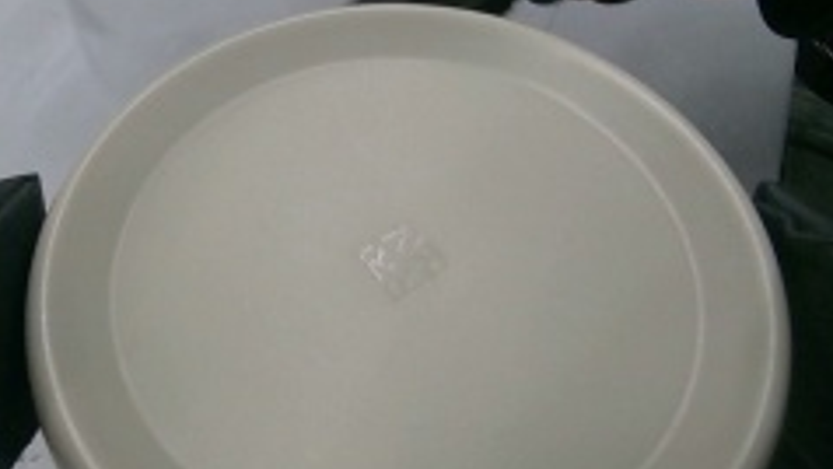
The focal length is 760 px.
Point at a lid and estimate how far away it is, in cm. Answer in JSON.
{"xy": [411, 341], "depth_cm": 7.7}
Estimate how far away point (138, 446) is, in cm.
7.1
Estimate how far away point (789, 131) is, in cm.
31.9
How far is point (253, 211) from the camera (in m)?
0.083
